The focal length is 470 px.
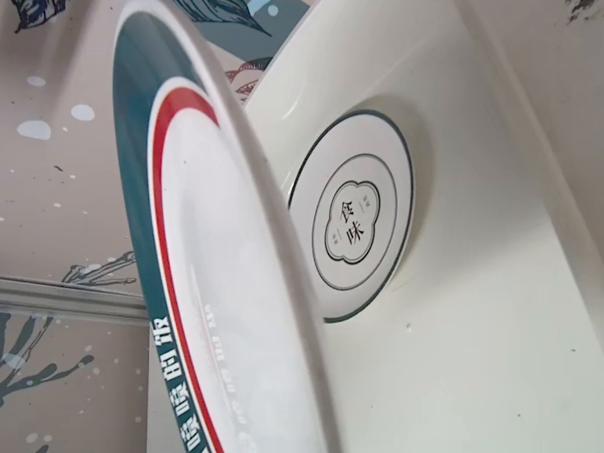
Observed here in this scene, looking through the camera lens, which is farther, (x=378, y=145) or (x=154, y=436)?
(x=154, y=436)

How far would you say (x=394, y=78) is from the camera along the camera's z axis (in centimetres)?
40.8

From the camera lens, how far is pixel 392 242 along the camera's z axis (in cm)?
37.2

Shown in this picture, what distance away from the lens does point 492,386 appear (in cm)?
27.8

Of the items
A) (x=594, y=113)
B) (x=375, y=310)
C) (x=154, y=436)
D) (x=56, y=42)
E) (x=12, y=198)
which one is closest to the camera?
(x=594, y=113)

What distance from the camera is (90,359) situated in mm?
831

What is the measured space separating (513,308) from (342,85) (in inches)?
9.71

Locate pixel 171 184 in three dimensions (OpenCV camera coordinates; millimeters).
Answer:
(-47, -14, 179)

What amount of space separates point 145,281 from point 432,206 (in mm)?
213

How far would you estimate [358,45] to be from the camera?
15.73 inches

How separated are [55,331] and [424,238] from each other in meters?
0.71

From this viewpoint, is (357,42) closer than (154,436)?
Yes

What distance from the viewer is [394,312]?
359mm

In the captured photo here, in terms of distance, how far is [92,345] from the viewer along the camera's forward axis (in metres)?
0.84

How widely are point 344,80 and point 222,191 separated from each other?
12.12 inches

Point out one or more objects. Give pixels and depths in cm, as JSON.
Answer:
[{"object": "cloud-emblem plate", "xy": [352, 224], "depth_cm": 41.2}, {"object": "teal-and-red-ringed plate", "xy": [234, 286], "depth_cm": 16.9}]

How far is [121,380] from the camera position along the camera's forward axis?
840 millimetres

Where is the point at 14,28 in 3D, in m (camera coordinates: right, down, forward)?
(-0.258, -0.167, 0.465)
